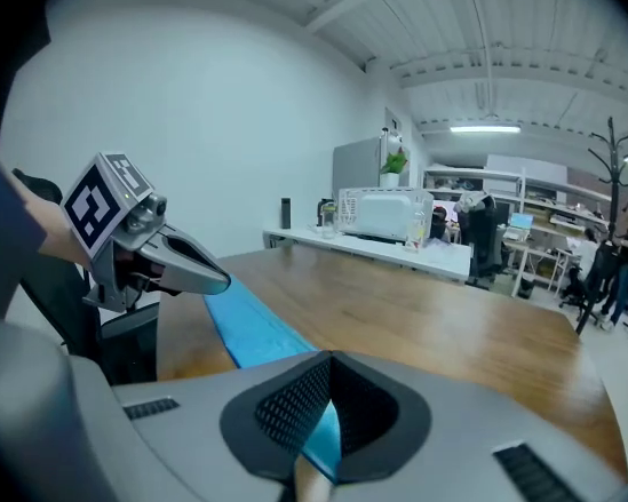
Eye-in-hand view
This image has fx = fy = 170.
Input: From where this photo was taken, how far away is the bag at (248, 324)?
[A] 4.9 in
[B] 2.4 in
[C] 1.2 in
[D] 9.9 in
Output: D
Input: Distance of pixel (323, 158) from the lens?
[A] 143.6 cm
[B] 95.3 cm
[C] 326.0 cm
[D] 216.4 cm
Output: A
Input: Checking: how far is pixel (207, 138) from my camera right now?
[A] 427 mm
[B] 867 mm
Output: B
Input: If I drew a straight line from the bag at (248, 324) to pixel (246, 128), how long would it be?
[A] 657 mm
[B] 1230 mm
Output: B
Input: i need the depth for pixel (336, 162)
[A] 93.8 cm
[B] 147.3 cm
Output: B
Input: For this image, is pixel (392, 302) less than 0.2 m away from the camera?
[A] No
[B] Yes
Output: A
